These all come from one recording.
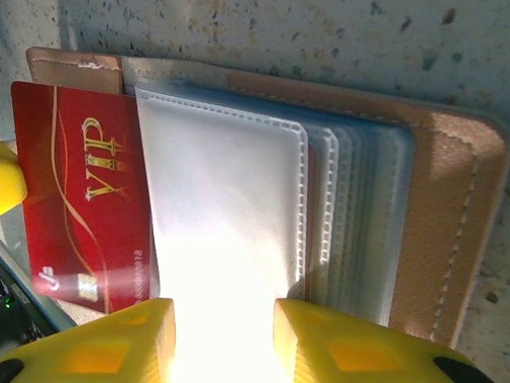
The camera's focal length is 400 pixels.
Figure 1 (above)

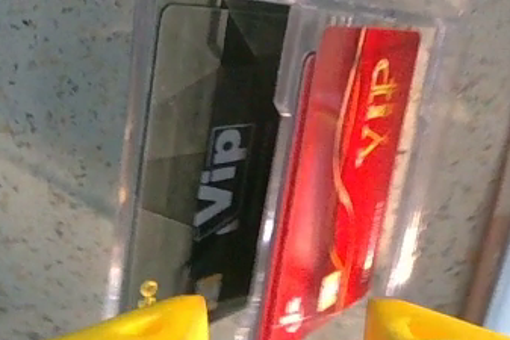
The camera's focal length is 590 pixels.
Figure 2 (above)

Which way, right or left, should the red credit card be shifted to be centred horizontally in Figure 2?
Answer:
Left.
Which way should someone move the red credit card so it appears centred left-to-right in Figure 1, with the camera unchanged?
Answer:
Right.
